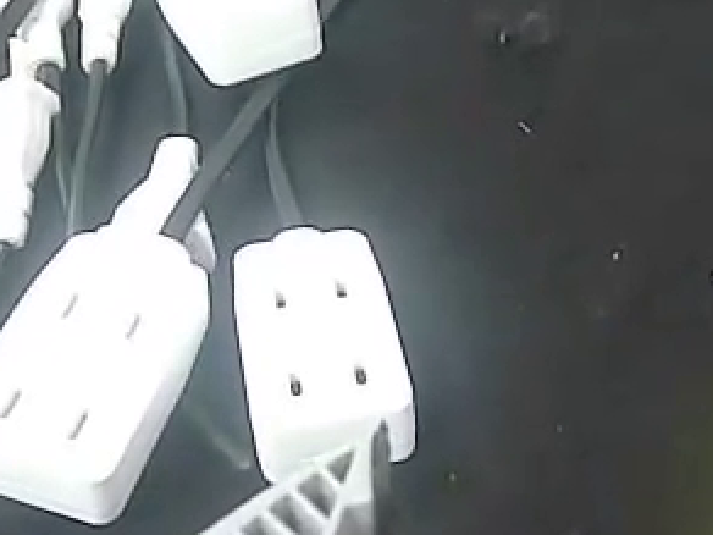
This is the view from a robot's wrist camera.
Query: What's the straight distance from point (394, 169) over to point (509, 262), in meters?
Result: ~0.039 m
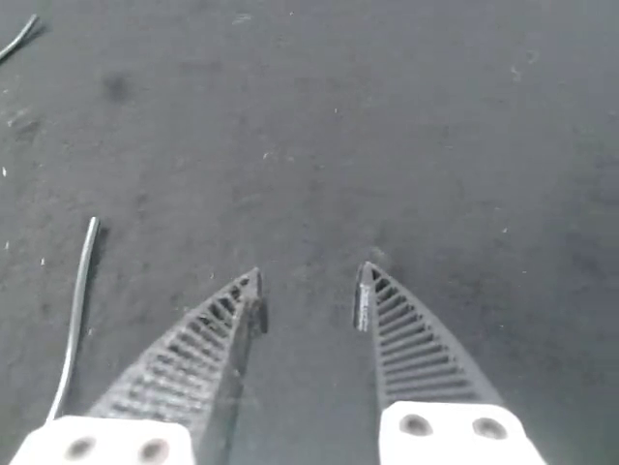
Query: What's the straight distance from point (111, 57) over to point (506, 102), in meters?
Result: ~0.226 m
